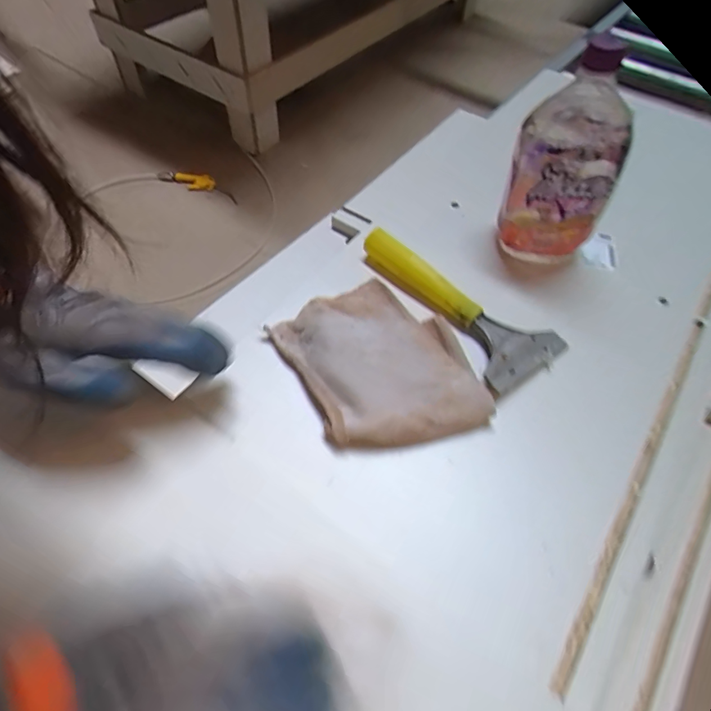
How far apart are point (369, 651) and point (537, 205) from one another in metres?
0.399

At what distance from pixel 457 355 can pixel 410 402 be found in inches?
2.81

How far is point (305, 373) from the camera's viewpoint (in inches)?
15.03

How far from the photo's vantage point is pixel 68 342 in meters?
0.285

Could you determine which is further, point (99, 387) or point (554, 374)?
point (554, 374)

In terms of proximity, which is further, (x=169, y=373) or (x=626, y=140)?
(x=626, y=140)

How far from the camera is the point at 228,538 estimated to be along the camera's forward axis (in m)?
0.299

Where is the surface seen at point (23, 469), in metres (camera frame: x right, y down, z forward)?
(-0.238, 0.082, 0.325)

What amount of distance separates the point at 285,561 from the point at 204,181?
54.98 inches

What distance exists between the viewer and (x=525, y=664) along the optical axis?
27.0 cm

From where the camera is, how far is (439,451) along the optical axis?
0.362 meters

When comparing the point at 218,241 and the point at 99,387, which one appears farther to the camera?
the point at 218,241

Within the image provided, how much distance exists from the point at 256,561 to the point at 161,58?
64.44 inches

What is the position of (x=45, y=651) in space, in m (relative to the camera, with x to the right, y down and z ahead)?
(-0.155, 0.149, 0.226)

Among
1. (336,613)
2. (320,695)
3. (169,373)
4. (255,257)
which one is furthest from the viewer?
(255,257)

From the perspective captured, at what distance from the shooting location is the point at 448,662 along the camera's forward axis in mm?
262

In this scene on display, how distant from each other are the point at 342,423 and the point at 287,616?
134mm

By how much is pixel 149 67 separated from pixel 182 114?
184mm

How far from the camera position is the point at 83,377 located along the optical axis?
0.943 ft

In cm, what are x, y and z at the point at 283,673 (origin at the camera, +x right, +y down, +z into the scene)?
(-3.9, 17.1, 24.3)

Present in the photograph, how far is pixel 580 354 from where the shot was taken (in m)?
0.423

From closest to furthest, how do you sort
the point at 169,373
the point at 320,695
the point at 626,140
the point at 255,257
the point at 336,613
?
the point at 320,695, the point at 336,613, the point at 169,373, the point at 626,140, the point at 255,257

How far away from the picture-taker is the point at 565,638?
289 millimetres
